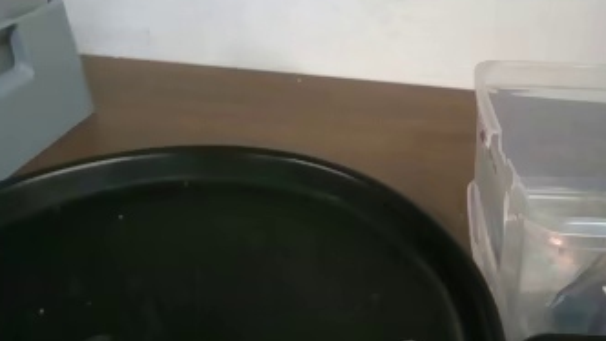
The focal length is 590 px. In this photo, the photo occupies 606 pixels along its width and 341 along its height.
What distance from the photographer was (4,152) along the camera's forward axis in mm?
475

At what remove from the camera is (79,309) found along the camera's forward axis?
0.351 metres

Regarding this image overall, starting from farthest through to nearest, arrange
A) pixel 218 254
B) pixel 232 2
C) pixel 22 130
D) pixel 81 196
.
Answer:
pixel 232 2 → pixel 22 130 → pixel 81 196 → pixel 218 254

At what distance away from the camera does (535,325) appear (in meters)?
0.268

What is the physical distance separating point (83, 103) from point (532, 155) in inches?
15.35

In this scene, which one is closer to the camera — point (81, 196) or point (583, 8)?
point (81, 196)

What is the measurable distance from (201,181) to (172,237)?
61 millimetres

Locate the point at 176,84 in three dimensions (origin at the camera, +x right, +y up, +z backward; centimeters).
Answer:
(-12.4, 8.7, -62.5)

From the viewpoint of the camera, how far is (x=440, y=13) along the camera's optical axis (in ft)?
1.868

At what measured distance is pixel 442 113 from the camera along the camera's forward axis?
1.815 feet

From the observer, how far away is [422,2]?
568mm

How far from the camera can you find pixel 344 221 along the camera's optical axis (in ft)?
1.308

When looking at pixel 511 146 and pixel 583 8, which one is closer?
pixel 511 146

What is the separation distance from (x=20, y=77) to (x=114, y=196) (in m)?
0.129

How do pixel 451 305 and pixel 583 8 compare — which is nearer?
pixel 451 305

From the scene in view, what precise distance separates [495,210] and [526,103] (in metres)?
0.123

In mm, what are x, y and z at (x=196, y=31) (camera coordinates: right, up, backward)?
(-109, 147, -651)

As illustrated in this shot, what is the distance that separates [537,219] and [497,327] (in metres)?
0.087

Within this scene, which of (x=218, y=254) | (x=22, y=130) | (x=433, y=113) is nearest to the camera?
(x=218, y=254)

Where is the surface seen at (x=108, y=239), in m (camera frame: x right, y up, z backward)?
(-0.120, -0.044, -0.403)

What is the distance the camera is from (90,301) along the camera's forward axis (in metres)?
0.356

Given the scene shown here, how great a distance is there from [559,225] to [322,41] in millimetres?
428

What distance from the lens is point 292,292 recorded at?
13.74 inches
